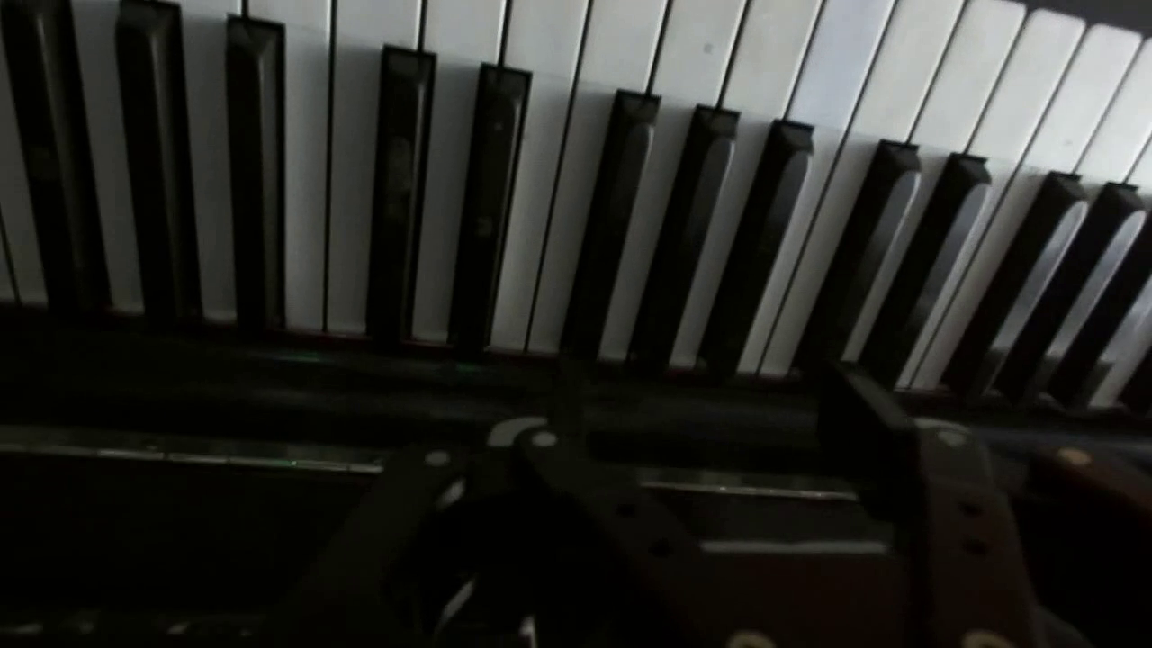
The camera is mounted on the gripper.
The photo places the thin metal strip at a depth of 19cm.
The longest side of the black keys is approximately 9cm.
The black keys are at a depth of 20cm.
